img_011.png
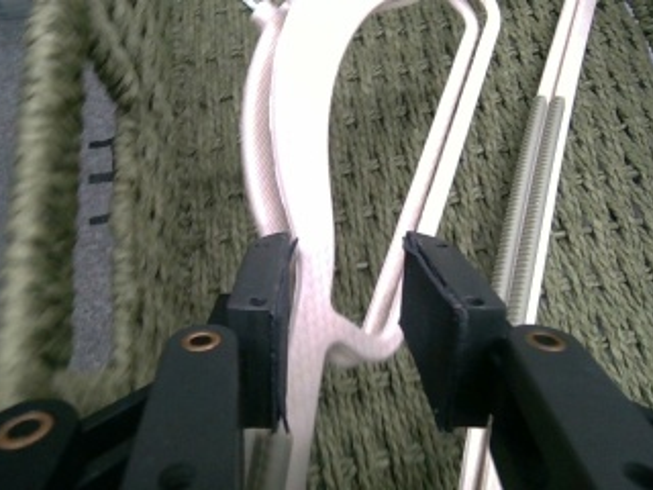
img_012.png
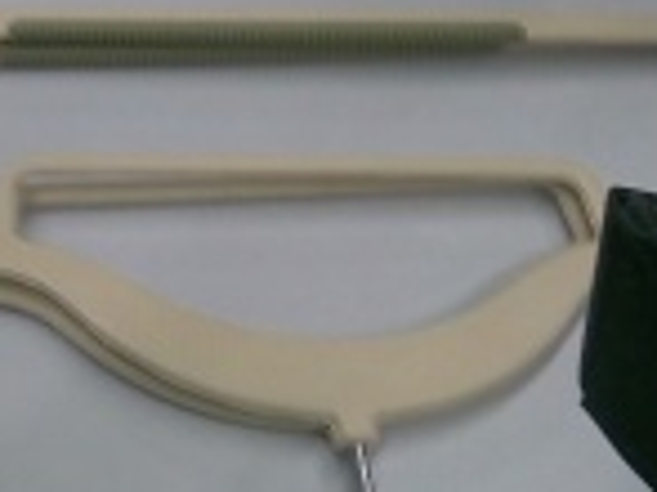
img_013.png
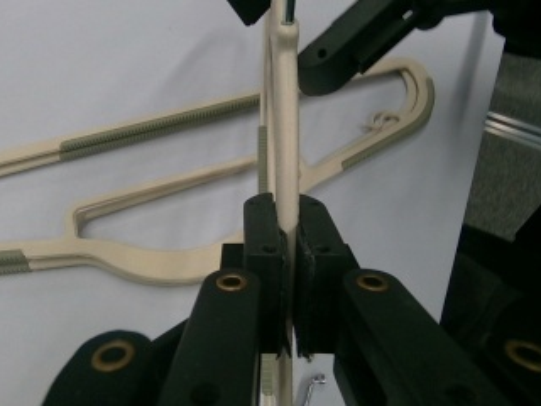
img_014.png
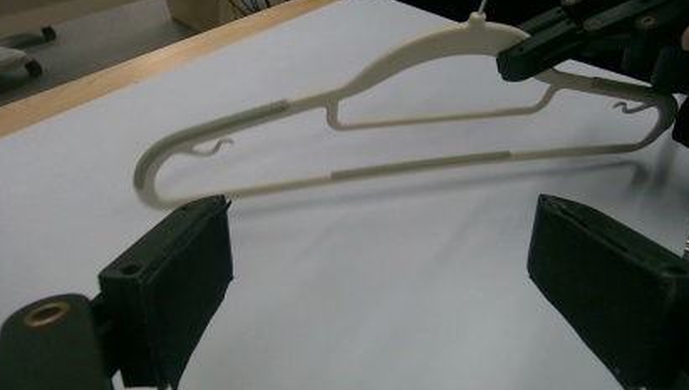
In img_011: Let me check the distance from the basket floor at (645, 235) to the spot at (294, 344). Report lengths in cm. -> Around 18.5 cm, point to point.
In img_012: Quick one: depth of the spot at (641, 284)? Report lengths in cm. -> I'd estimate 9.7 cm.
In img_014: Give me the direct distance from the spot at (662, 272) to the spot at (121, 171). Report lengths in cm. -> Somewhere around 34.5 cm.
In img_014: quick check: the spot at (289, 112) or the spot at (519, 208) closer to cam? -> The spot at (289, 112) is closer.
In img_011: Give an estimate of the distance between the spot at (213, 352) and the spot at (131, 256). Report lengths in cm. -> Around 7.3 cm, point to point.
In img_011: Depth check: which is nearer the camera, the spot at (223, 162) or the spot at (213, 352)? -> Going with the spot at (213, 352).
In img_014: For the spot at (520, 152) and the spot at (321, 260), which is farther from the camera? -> It's the spot at (520, 152).
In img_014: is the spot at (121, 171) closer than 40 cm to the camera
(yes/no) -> Yes.
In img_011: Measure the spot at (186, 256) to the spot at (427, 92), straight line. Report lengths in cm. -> About 14.3 cm apart.
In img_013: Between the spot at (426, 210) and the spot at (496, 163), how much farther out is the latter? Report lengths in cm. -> by 81.7 cm
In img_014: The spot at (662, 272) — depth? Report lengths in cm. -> It's 6.1 cm away.
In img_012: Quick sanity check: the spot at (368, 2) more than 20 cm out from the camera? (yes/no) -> Yes.
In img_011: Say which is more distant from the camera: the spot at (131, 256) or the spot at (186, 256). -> The spot at (186, 256), I'd say.
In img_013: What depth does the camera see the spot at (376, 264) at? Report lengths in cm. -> Its depth is about 22.4 cm.
